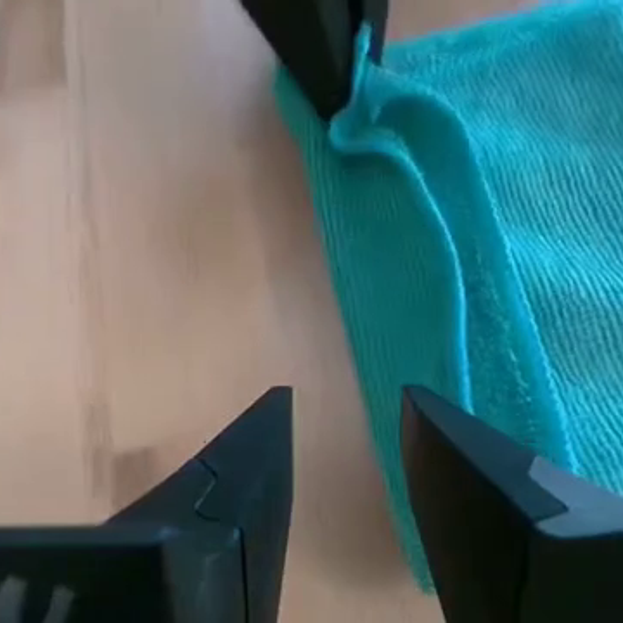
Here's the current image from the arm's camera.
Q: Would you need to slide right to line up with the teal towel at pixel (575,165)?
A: yes
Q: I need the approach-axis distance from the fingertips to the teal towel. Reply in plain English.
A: About 6.6 centimeters along the axis.
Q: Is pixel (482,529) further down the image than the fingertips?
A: Yes.
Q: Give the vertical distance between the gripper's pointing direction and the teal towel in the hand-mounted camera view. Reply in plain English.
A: Shift 4.0 centimeters up to line up.
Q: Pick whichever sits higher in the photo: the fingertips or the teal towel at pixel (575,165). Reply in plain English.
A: In the photo, the teal towel at pixel (575,165) appears higher than the fingertips.
